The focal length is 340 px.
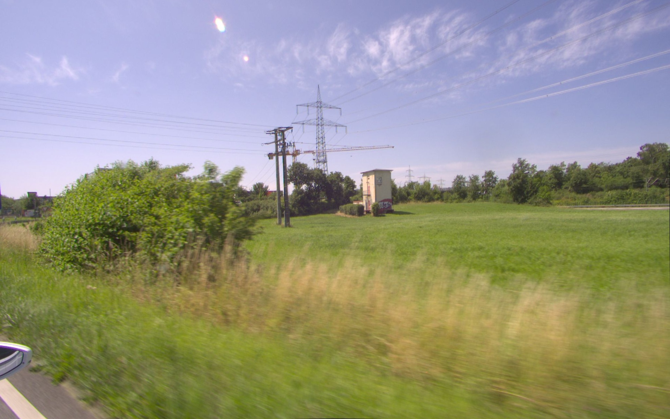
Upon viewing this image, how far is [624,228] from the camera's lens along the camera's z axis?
90.0 feet

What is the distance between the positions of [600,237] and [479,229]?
961cm

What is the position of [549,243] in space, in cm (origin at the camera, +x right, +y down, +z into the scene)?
(1361, 166, 2174)

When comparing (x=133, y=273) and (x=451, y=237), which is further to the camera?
(x=451, y=237)

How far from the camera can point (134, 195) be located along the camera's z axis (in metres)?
9.75

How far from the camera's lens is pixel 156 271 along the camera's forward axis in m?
7.12

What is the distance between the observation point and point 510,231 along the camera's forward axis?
96.4 ft

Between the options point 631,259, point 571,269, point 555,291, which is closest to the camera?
point 555,291

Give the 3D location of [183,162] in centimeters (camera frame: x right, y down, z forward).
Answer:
(-483, -162, 1090)

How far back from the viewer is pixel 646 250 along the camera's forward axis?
692 inches

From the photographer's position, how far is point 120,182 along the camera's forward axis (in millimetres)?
9456

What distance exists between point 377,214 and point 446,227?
146 feet

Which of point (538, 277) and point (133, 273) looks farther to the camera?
point (538, 277)

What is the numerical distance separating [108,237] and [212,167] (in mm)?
3746

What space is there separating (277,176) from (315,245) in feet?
134

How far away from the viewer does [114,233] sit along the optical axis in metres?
8.61

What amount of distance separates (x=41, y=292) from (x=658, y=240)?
29.6 m

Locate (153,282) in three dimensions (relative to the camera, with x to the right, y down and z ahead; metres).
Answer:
(-3.56, 1.25, 6.69)

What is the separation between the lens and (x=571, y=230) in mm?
28941

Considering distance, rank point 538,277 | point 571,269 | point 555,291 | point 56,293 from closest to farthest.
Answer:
point 56,293 → point 555,291 → point 538,277 → point 571,269

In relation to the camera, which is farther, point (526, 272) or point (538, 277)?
point (526, 272)

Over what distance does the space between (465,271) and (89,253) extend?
43.1 ft

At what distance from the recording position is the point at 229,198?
719 centimetres
